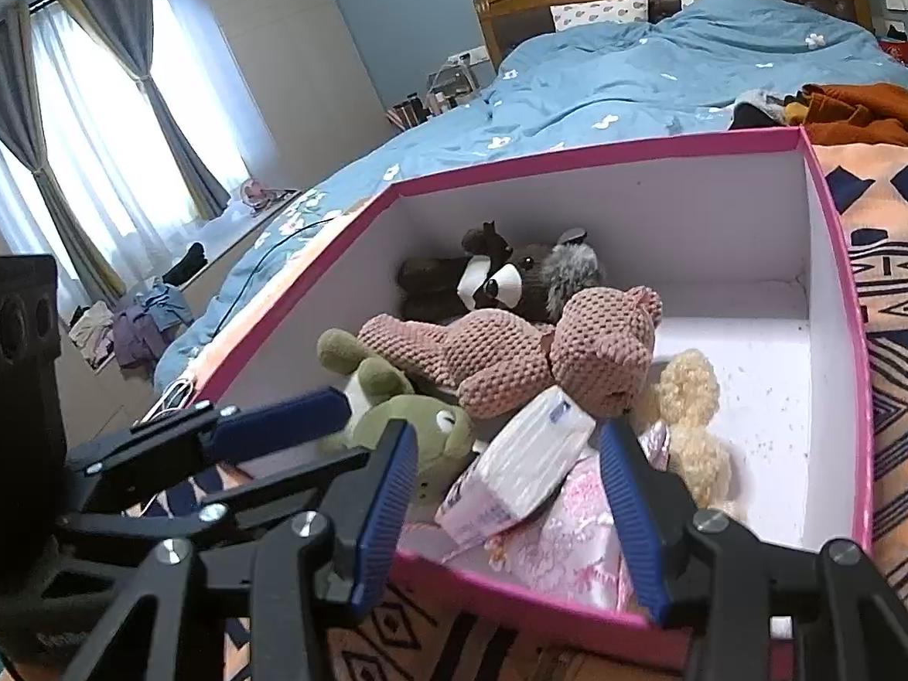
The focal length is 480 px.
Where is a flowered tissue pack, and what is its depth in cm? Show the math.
Location: (525, 461)
Edge pixels: (487, 447), (545, 500)
Size in the image = sqrt((545 - 487)^2 + (500 - 447)^2) = 79 px
Actual size ≈ 2.8 cm
Depth = focal length * actual size / size in the image = 480 * 2.8 / 79 = 17.0 cm
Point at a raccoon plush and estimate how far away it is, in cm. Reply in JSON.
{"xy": [503, 276], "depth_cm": 29.1}
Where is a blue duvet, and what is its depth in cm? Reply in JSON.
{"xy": [640, 76], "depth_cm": 109.6}
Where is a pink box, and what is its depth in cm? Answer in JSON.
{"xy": [838, 263], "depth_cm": 13.7}
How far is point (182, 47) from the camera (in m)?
1.869
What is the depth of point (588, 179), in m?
0.282
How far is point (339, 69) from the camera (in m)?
2.482
